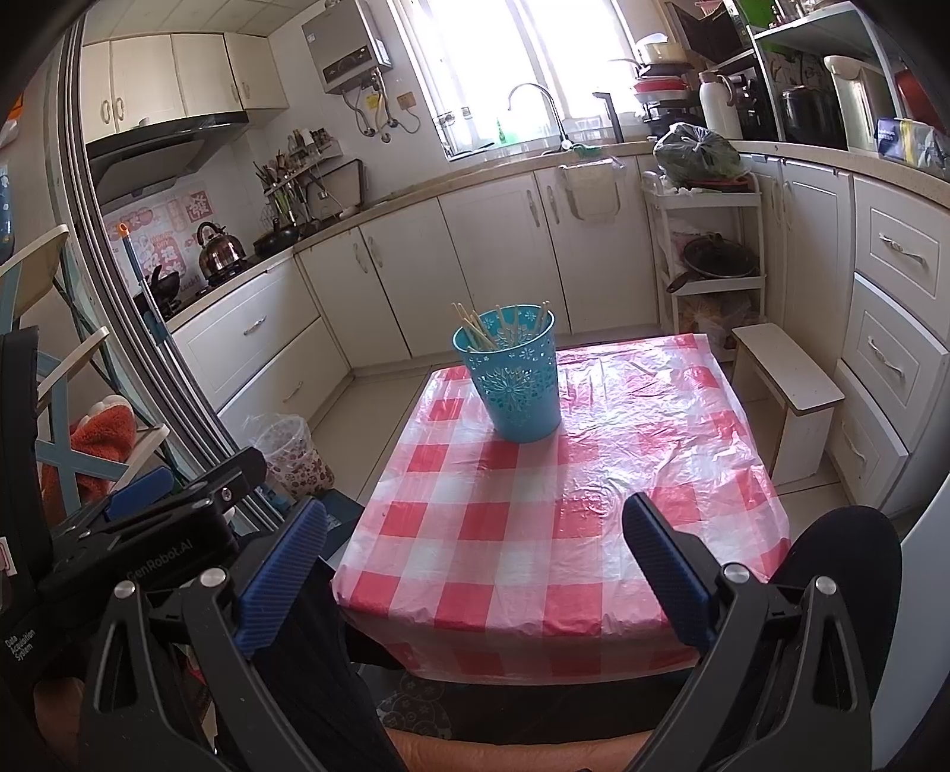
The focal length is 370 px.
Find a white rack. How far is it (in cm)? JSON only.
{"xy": [661, 205], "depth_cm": 84.7}
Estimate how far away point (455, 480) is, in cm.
49.2
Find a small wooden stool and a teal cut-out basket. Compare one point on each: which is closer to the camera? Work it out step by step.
Small wooden stool: pixel (773, 366), depth ≈ 67.1 cm
Teal cut-out basket: pixel (516, 382), depth ≈ 44.5 cm
Compare the depths: 44.5 < 67.1
Closer to the camera: teal cut-out basket
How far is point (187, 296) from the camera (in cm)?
137.0
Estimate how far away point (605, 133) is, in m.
1.327
